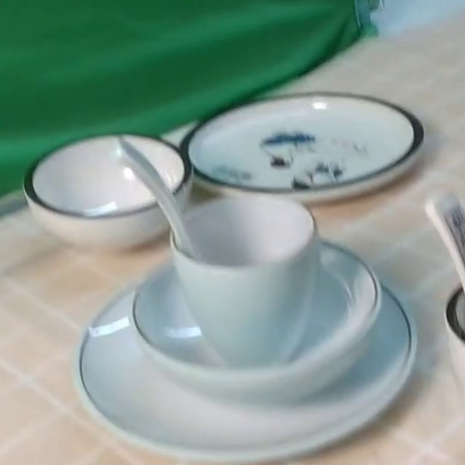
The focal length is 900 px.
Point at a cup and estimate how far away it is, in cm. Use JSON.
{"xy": [252, 231], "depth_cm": 47.7}
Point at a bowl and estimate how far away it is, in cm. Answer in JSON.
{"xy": [115, 226], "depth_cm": 56.7}
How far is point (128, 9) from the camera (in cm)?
75.8
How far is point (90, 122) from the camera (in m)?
0.755
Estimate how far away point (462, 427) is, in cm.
42.8
